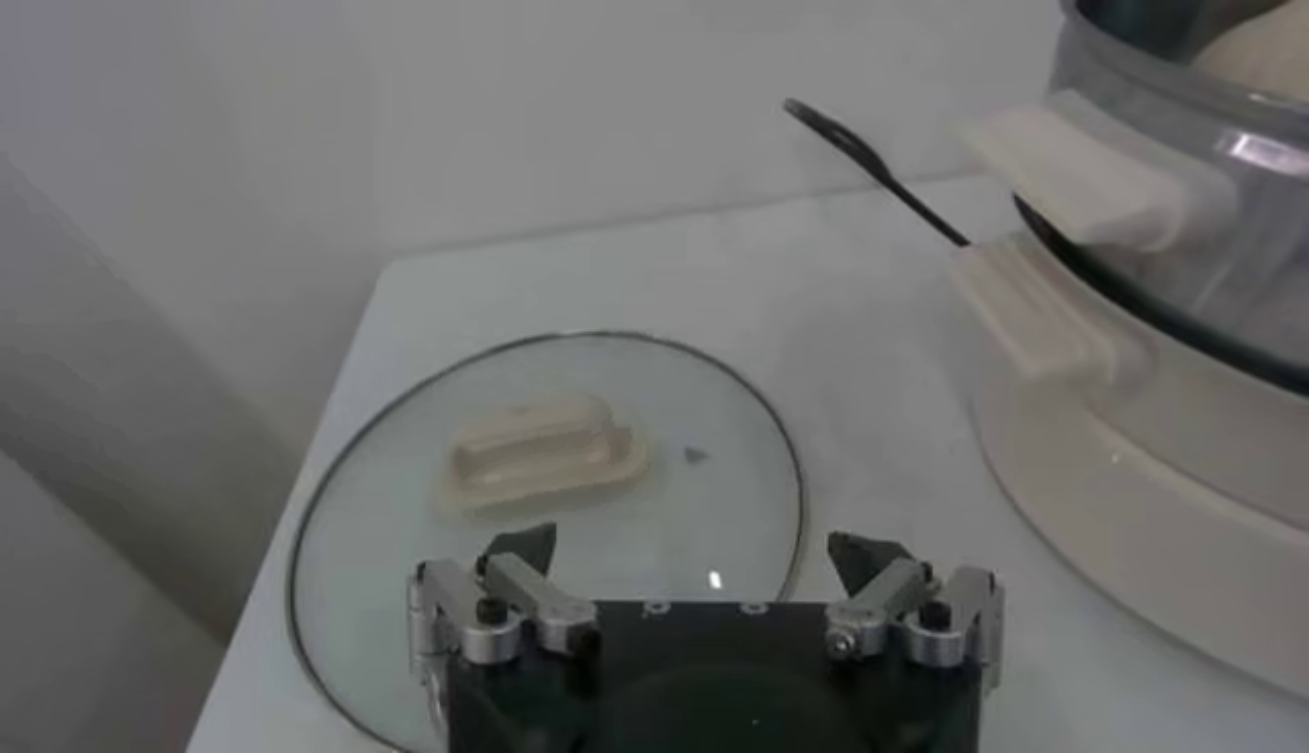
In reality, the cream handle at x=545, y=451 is 4.5cm wide.
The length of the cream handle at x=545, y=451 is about 9.8cm.
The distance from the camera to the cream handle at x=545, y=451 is 33.9cm.
